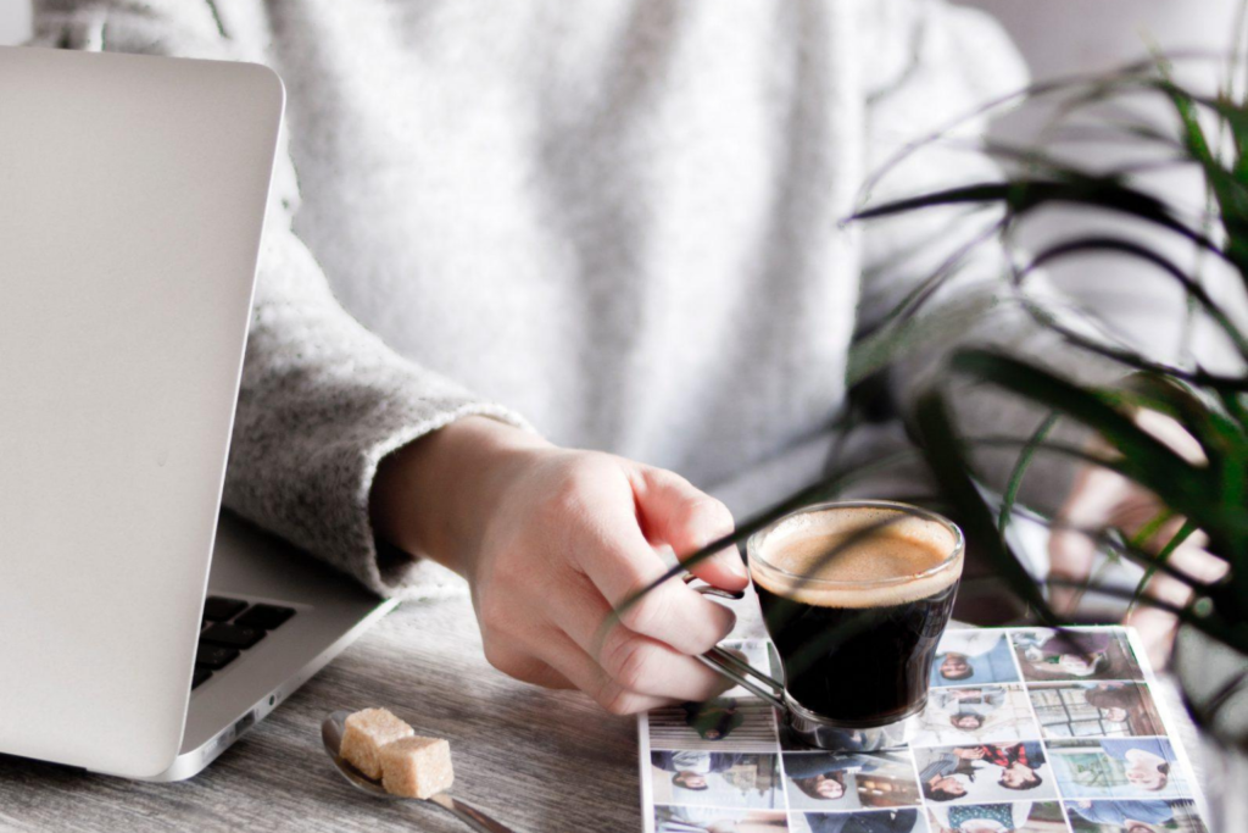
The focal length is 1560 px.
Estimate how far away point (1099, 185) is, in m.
0.32
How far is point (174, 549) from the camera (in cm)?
47.3
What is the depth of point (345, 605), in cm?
60.1
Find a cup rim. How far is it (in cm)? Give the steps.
Pixel: (863, 505)
Edge pixels: (745, 548), (965, 539)
Apparent span = sqrt((965 - 745)^2 + (548 - 539)^2) = 220 px
Physical span ≈ 7.3 cm
Distance = focal length * physical span / apparent span = 1560 * 7.3 / 220 = 51.8 cm
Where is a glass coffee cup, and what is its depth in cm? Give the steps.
Pixel: (850, 618)
Edge pixels: (815, 745), (885, 501)
Apparent span = sqrt((885 - 815)^2 + (745 - 501)^2) = 254 px
Physical span ≈ 8.1 cm
Distance = focal length * physical span / apparent span = 1560 * 8.1 / 254 = 49.7 cm
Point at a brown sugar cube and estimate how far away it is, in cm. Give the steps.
Pixel: (371, 738)
Edge pixels: (350, 764), (391, 715)
Apparent span = sqrt((391 - 350)^2 + (764 - 715)^2) = 64 px
Physical span ≈ 2.1 cm
Distance = focal length * physical span / apparent span = 1560 * 2.1 / 64 = 51.2 cm
